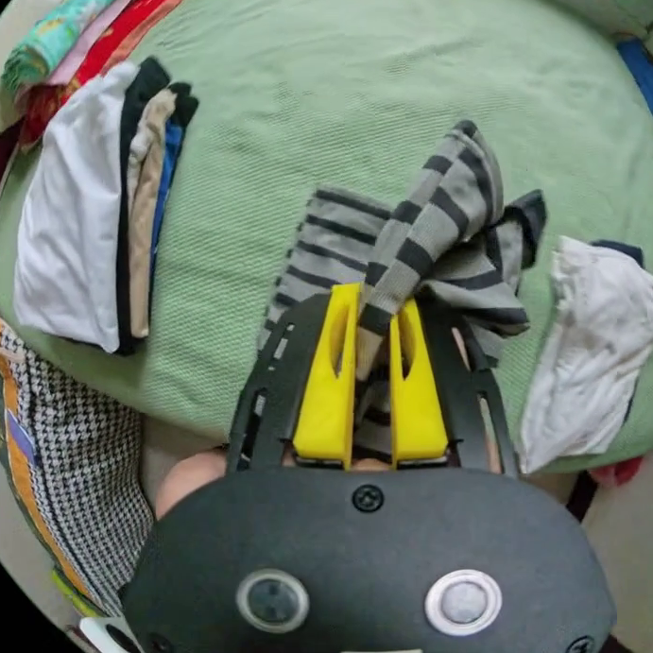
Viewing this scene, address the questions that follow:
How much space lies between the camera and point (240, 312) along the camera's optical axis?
1.092 feet

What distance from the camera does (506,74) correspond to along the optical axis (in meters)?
0.277

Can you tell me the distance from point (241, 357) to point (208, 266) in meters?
0.126

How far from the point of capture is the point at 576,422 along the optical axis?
0.251m

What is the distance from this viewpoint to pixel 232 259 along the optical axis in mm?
329

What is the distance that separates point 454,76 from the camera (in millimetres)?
289

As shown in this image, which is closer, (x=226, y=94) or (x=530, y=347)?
(x=530, y=347)

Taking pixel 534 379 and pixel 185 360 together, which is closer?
pixel 534 379

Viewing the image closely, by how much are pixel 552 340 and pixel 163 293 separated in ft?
1.808

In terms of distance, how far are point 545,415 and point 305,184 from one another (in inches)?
17.98

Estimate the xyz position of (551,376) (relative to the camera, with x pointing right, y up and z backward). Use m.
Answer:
(0.303, -0.079, -0.275)

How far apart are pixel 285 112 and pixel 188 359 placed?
382 mm

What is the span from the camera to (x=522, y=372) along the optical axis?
28.8 cm

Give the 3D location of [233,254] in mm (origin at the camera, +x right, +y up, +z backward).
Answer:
(-122, 89, -329)

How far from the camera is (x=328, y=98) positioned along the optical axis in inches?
12.25

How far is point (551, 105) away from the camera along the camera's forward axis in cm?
26.8

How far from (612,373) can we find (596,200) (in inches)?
12.11

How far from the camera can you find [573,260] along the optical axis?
248 mm

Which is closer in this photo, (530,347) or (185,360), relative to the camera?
(530,347)

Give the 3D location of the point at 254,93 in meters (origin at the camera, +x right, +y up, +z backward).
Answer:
(-0.138, 0.367, -0.322)

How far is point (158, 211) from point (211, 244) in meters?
0.097
